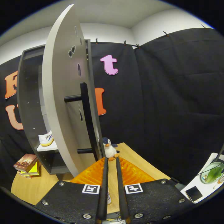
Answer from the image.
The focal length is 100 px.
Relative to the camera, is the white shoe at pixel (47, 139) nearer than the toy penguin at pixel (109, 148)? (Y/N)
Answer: Y
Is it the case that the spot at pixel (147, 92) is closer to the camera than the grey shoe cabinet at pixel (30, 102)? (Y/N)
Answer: N
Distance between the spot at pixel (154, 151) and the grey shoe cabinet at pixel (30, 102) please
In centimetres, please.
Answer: Roughly 120.3 centimetres in a straight line.
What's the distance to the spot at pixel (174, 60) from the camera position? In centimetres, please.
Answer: Somewhere near 65.6 centimetres.
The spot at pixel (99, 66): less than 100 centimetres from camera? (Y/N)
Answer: Y
